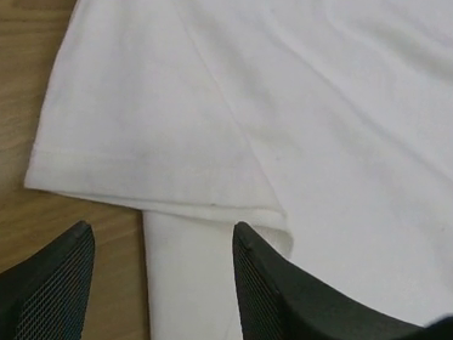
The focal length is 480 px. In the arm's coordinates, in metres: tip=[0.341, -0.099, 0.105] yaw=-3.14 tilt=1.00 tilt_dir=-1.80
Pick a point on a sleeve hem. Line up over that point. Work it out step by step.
Sleeve hem: pixel (141, 193)
Where the gripper would land: (105, 224)
Offset right in the picture ≈ 0.018 m
Offset up in the picture ≈ 0.015 m
Picture right, in the arm's axes = (cos(yaw), sin(yaw)) = (cos(-3.14), sin(-3.14)) = (-1.000, -0.002)
Picture up, in the arm's axes = (-sin(yaw), cos(yaw)) = (0.002, -1.000)
Move = offset right * picture right + offset up * picture up = 0.018 * (-1.000, -0.002) + 0.015 * (0.002, -1.000) = (-0.018, -0.015) m
Goal = tip + move = (0.341, -0.099) + (-0.018, -0.015) = (0.323, -0.114) m
Distance to move = sqrt((-0.018)^2 + (-0.015)^2) = 0.023 m
Lined up before moving (within 0.02 m)? 0.023 >= 0.02, so no
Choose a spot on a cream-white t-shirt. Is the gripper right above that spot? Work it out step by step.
Cream-white t-shirt: pixel (372, 57)
Where the gripper would land: (105, 224)
Offset right in the picture ≈ 0.163 m
Offset up in the picture ≈ 0.101 m
Picture right, in the arm's axes = (cos(yaw), sin(yaw)) = (cos(-3.14), sin(-3.14)) = (-1.000, -0.002)
Picture up, in the arm's axes = (-sin(yaw), cos(yaw)) = (0.002, -1.000)
Move = offset right * picture right + offset up * picture up = 0.163 * (-1.000, -0.002) + 0.101 * (0.002, -1.000) = (-0.163, -0.101) m
Goal = tip + move = (0.341, -0.099) + (-0.163, -0.101) = (0.178, -0.200) m
Distance to move = sqrt((-0.163)^2 + (-0.101)^2) = 0.192 m
Lined up (within 0.02 m)? 0.192 >= 0.02, so no
